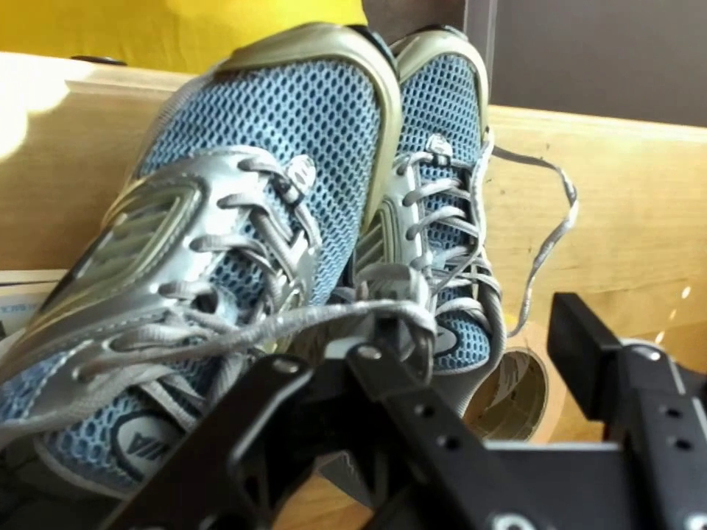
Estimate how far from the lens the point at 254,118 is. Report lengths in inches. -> About 7.7 in
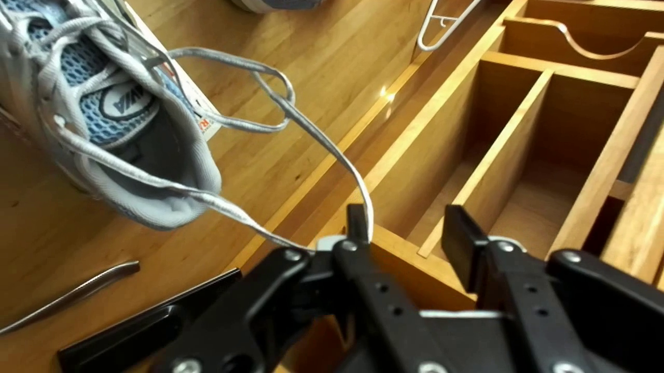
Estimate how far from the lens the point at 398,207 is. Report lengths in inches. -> About 17.2 in
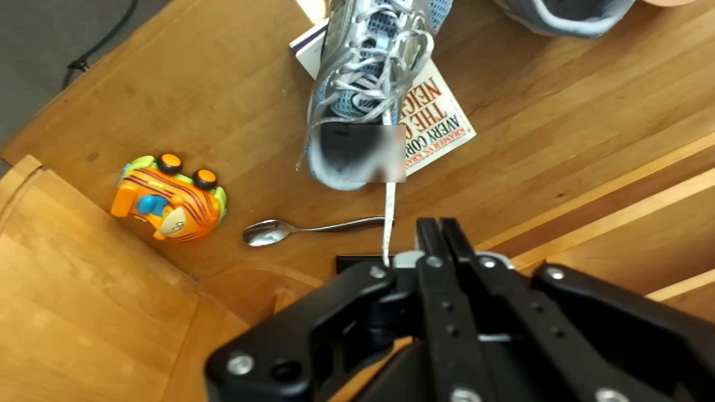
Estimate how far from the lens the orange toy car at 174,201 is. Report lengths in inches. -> About 18.5 in
